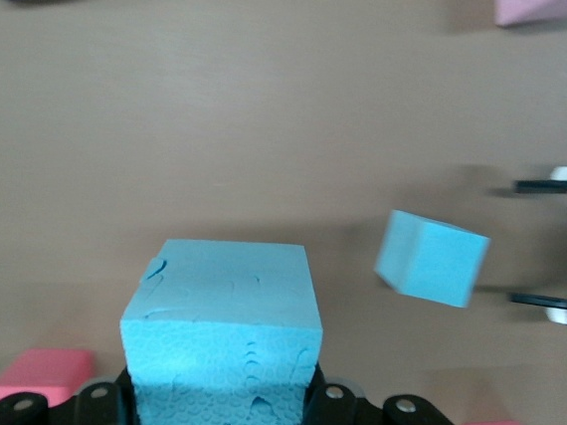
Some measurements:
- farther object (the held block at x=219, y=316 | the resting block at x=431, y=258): the resting block
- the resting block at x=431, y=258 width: 8.4 cm
